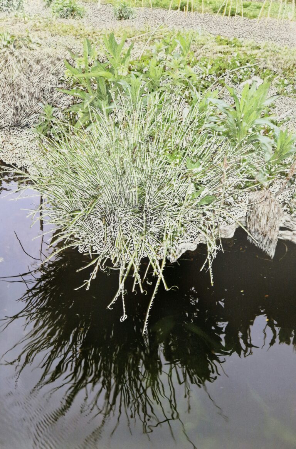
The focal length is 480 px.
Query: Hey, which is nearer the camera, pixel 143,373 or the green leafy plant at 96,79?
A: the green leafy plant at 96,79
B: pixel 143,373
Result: B
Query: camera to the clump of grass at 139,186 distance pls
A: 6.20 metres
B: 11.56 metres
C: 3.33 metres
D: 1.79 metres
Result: D
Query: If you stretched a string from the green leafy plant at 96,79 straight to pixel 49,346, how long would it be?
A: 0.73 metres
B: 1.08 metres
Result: B
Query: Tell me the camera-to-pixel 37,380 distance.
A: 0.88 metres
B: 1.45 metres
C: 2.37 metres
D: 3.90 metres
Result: B
